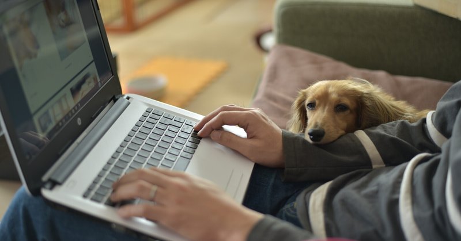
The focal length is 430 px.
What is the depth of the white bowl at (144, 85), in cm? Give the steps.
Edges: (128, 81), (166, 91)
True span: about 21.8 cm
Span in the image = sqrt((166 - 128)^2 + (91 - 81)^2) = 39 px
Distance = focal length * true span / span in the image = 430 * 21.8 / 39 = 240.4 cm
